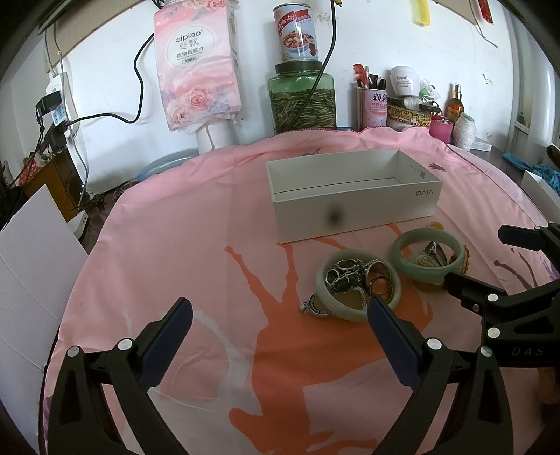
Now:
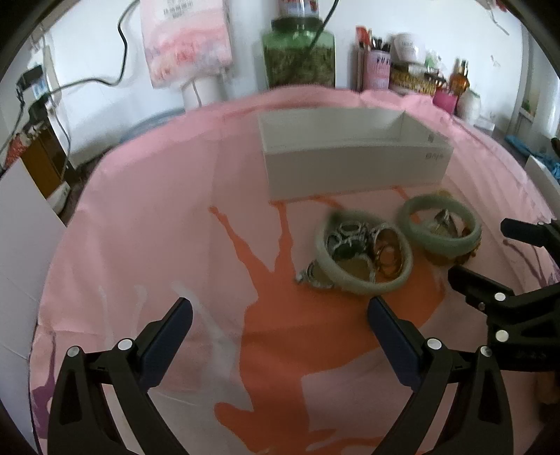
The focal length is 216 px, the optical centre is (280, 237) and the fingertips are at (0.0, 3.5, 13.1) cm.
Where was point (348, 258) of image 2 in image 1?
[344, 290]
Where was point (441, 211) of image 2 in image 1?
[429, 243]
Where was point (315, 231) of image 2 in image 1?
[317, 268]
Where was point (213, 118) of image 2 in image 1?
[226, 162]
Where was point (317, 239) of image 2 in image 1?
[318, 275]
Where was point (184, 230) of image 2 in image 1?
[204, 267]
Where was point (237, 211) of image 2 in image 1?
[250, 251]
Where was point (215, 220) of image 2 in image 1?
[231, 259]
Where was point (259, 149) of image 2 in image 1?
[268, 193]
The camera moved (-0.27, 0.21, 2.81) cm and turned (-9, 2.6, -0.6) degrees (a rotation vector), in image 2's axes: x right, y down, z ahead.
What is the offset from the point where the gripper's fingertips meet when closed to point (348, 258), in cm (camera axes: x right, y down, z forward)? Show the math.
Match in image 1: (344, 290)
Lens distortion: small
Corrected for the turn = (344, 290) rotated by (9, -2.6, 0.6) degrees = (332, 255)
Parallax in x = 332 - 348 = -16 px
Pixels from centre = 332 - 280 = 52 px
Depth = (focal length * move right - pixels from centre * move ahead) / parallax = (216 * (-0.27) - 52 * 2.81) / (-16) = (-58.32 - 146.12) / (-16) = -204.44 / (-16) = 12.8 cm
Right of the camera ≈ 4.2 cm
Down from the camera ≈ 1.3 cm
From the fingertips = (right, down, depth) - fingertips = (4.2, 1.3, 12.8) - (0.0, 3.5, 13.1) = (4.2, -2.2, -0.3) cm
Would the fingertips close on that exact spot? no
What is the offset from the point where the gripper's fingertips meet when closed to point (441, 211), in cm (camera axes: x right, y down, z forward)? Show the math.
Match in image 1: (429, 243)
Lens distortion: too large to triangulate
Estimated depth ≈ 14.2 cm
Right of the camera ≈ 13.4 cm
Down from the camera ≈ -2.2 cm
From the fingertips = (right, down, depth) - fingertips = (13.4, -2.2, 14.2) - (0.0, 3.5, 13.1) = (13.4, -5.7, 1.1) cm
Would the fingertips close on that exact spot? no
